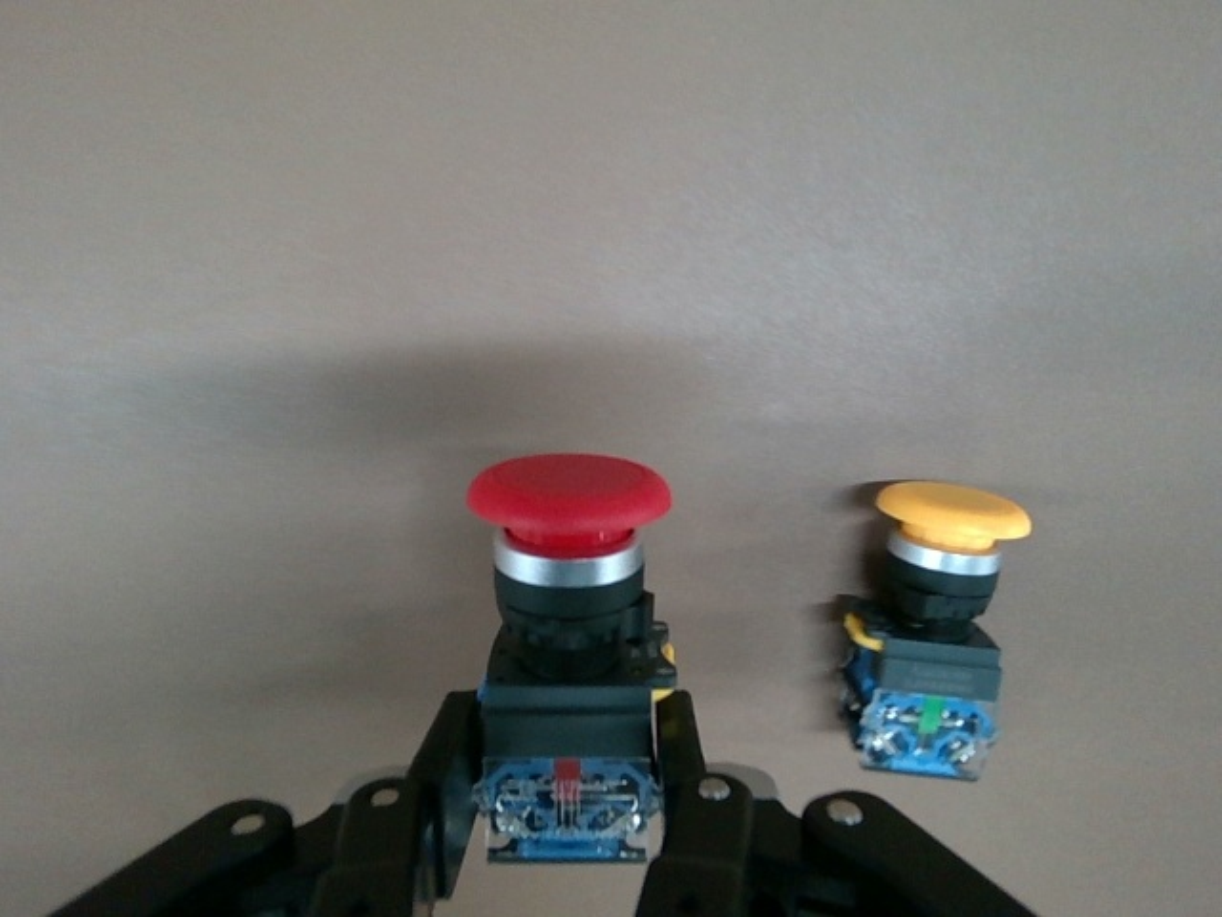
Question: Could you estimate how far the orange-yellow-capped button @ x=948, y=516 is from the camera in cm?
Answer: 19.2

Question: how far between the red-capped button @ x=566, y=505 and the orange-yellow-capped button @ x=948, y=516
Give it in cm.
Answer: 11.2

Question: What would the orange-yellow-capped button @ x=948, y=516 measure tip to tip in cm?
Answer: 3.8

